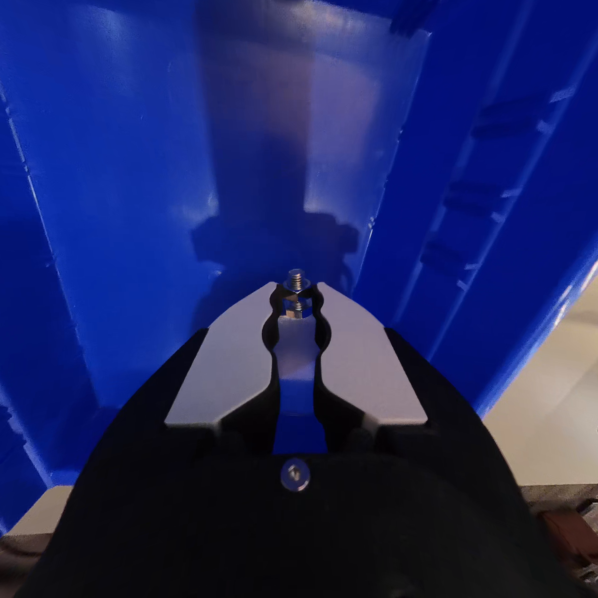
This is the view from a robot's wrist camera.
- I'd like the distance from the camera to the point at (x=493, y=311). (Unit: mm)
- 80 millimeters
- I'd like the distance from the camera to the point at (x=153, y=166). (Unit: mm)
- 129 millimeters
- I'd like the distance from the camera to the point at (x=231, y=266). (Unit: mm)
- 158 millimeters
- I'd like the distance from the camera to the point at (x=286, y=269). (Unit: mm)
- 161 millimeters
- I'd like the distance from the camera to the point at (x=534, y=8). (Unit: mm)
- 71 millimeters
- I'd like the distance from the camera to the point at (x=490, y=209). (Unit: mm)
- 81 millimeters
